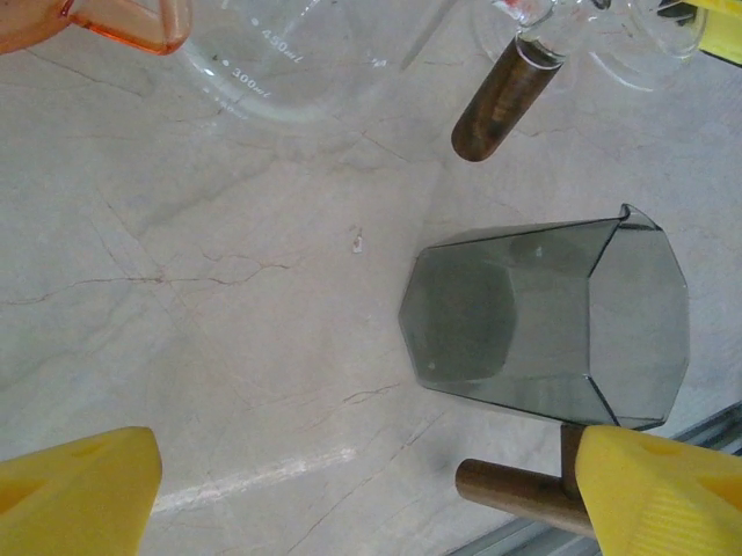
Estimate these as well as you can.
(1) If the wooden handle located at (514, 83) is towed to the right on screen, is it being pulled toward the measuring carafe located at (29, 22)?
A. no
B. yes
Solution: A
(2) Numbering the items starting from the image's right edge, which gets number 1, the wooden handle or the measuring carafe?
A. the wooden handle
B. the measuring carafe
Solution: A
